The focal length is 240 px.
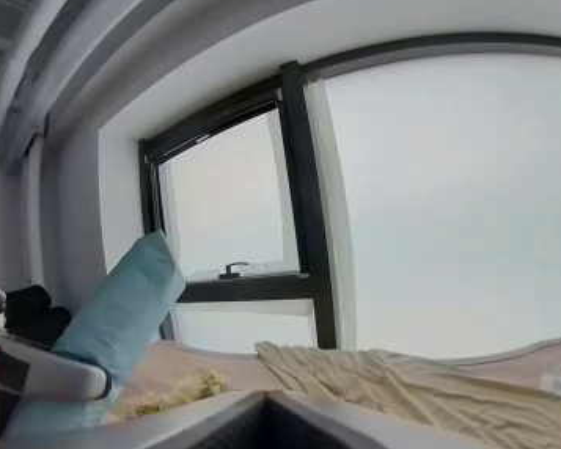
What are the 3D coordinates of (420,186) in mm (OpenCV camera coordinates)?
(508, -154, 821)

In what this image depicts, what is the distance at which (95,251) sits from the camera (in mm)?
987

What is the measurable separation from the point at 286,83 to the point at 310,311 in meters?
0.935

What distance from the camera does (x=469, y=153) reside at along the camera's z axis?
2.487 ft

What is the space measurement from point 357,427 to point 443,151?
996 mm

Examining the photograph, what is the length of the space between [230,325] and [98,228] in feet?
2.685

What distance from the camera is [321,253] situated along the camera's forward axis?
0.843m

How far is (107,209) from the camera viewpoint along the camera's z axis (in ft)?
3.329

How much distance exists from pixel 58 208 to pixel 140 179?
687 millimetres

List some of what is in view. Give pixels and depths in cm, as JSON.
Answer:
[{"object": "umbrella", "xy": [113, 316], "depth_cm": 14.6}]

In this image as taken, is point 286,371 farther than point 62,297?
No

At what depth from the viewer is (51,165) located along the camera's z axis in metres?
1.344

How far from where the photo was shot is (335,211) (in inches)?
35.95

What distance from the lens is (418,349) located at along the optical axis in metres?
0.766

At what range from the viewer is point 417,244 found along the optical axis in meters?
0.811

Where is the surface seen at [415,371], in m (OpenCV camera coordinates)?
(0.293, 0.294, 0.403)

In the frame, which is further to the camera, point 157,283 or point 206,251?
point 206,251

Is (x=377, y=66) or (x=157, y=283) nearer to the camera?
(x=157, y=283)
